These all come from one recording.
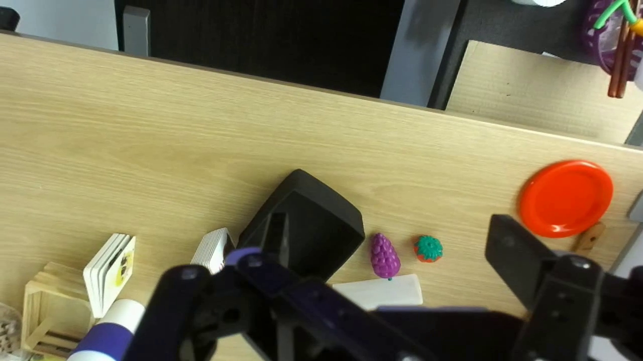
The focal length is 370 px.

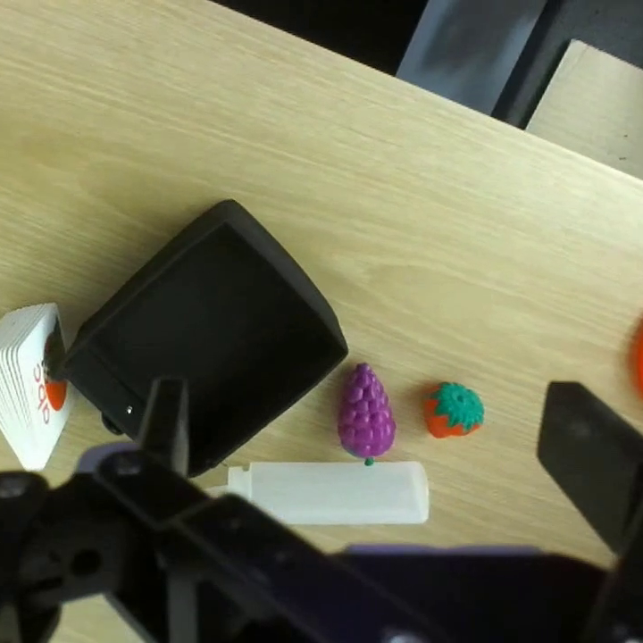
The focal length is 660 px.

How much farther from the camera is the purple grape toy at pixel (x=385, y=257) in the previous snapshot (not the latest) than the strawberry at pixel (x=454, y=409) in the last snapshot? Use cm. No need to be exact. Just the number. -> 8
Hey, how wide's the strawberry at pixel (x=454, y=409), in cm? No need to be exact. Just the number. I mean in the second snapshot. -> 5
